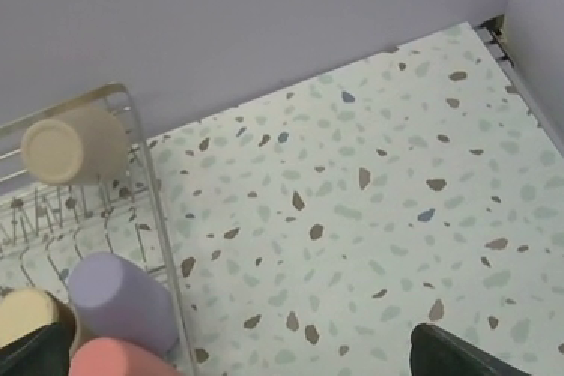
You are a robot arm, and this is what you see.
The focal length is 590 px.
Input: Drag the beige cup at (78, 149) horizontally toward the nearest side edge of the frame. Which of its sides is at the back, left or right?
Output: Right
Input: Someone sees this photo reflected in a mirror. Which half, right or left, should they look at to find the beige cup?
Output: Right
